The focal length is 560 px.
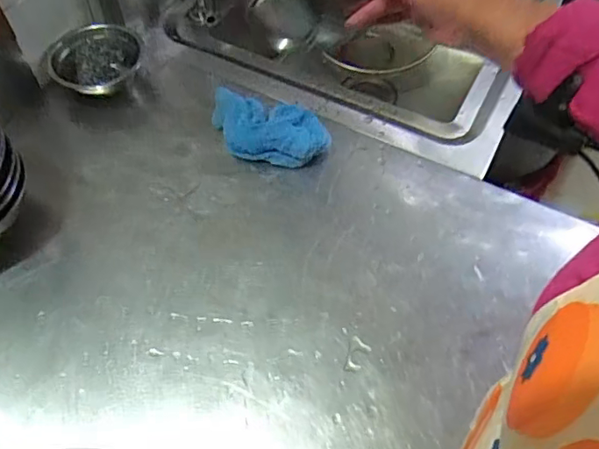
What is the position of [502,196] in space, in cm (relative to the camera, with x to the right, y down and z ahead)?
(25.3, -3.4, 69.9)

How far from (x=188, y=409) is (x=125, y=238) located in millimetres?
218

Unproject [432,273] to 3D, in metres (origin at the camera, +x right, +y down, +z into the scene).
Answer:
(0.151, 0.055, 0.638)

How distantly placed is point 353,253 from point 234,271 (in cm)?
13.9

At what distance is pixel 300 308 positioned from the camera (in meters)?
0.615

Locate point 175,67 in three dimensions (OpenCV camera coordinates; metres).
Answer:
(-0.182, -0.232, 0.826)

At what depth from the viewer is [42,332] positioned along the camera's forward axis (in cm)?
59.8

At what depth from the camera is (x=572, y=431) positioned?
21.6cm

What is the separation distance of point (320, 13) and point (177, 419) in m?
0.436

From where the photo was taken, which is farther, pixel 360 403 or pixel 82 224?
pixel 82 224

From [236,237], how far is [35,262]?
0.228 meters

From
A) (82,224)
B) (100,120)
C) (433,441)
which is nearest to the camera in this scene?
(433,441)

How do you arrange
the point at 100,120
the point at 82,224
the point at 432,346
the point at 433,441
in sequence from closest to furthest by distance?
the point at 433,441 < the point at 432,346 < the point at 82,224 < the point at 100,120

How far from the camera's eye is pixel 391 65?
1.029 metres

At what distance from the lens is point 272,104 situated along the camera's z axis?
751 millimetres

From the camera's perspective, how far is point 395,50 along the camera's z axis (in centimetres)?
99.2

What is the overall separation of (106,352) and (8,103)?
0.349 metres

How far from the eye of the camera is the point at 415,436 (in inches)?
21.07

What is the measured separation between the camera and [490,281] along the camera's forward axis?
63.0cm

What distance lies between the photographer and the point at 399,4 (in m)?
0.572

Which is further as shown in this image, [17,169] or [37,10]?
[37,10]

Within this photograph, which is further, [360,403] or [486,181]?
[486,181]

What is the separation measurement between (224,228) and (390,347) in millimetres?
237
